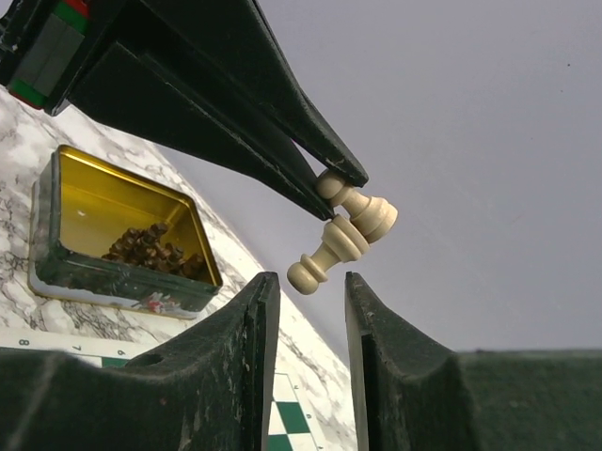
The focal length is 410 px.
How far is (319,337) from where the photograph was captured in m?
0.628

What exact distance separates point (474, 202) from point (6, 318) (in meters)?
0.517

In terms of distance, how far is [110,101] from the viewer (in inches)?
4.22

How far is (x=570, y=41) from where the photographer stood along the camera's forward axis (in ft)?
1.538

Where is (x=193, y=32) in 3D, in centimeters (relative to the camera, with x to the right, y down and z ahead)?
(-2.6, -4.6, 9.9)

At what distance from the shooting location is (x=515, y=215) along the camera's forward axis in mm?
516

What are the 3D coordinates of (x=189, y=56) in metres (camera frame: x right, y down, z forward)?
(-0.029, -0.045, 0.110)

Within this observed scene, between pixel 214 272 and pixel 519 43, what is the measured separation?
1.534ft

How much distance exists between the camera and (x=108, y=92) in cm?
10.6

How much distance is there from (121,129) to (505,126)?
1.700 ft

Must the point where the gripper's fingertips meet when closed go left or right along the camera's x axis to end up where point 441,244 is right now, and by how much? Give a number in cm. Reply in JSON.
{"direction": "right", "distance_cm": 19.2}

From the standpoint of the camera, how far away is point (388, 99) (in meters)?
0.579

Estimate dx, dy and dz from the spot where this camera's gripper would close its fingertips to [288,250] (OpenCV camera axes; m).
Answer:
(-0.023, 0.020, 0.508)

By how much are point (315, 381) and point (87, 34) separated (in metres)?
0.497

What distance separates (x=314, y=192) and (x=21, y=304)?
319 millimetres

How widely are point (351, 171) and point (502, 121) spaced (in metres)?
0.475

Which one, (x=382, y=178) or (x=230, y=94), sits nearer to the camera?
(x=230, y=94)

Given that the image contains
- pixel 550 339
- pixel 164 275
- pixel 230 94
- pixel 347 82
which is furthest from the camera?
pixel 347 82

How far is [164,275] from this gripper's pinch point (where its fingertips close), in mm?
281

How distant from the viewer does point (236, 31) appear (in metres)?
0.100

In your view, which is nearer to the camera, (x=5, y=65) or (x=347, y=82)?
(x=5, y=65)

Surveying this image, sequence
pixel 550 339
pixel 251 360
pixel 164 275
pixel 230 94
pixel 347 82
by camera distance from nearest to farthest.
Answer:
pixel 251 360, pixel 230 94, pixel 164 275, pixel 550 339, pixel 347 82

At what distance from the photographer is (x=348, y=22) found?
1.961ft

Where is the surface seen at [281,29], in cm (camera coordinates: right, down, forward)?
(-3.0, -30.9, 64.7)

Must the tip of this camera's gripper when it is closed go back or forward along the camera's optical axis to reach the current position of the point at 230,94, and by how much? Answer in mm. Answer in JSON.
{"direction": "back", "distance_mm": 35}

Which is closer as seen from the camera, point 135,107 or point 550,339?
point 135,107

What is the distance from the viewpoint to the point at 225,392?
7.0 centimetres
